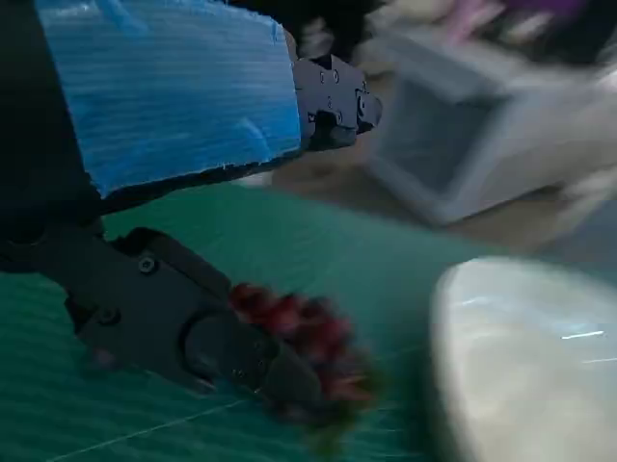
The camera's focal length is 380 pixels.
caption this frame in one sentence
A black gripper with blue tape on it is at a bunch of dark red grapes on a green surface, with a white dish to the right and blurry clutter behind.

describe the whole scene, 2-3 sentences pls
A black robotic gripper with blue tape reaches in from the left over a green surface, its lower finger right by a bunch of dark red grapes. A shiny white dish is partly visible at the lower right. The background is blurry, with a boxy grey-white object and other clutter beyond the green surface.

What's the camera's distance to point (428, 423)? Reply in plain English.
9.6 inches.

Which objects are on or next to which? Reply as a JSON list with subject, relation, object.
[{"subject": "red grapes", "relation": "on", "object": "green surface"}, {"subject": "white dish", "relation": "on", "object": "green surface"}, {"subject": "red grapes", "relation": "next to", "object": "gripper finger"}, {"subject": "blue tape", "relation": "on", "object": "gripper"}]

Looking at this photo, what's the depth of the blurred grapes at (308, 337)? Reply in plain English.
Its depth is about 8.2 inches.

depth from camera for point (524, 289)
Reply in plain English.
It's 13.3 inches away.

